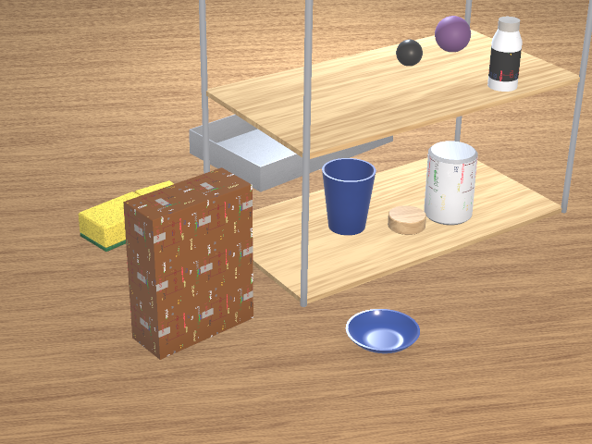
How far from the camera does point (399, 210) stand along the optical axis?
5.795ft

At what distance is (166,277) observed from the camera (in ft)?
4.66

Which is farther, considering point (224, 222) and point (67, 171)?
point (67, 171)

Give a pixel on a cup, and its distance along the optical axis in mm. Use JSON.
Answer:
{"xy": [348, 194], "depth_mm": 1696}

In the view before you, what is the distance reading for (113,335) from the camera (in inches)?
59.66

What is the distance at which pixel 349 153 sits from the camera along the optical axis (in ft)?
6.51

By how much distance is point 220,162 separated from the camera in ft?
6.35

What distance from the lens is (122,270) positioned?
1658 millimetres

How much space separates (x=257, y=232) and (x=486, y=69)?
0.42 meters

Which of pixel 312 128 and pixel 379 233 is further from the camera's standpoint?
pixel 379 233

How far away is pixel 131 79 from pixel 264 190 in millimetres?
546

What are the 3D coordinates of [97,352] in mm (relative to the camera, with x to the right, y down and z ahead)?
(-252, 166, 1481)

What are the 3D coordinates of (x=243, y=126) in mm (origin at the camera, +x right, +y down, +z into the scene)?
(-92, -169, 2058)

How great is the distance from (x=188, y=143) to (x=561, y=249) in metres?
0.68

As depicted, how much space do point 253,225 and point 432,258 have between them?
0.902 feet

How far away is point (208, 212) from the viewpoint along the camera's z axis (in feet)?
4.68

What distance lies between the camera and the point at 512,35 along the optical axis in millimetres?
1633

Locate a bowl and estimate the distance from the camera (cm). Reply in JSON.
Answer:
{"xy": [382, 330], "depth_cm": 152.5}

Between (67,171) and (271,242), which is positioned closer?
(271,242)
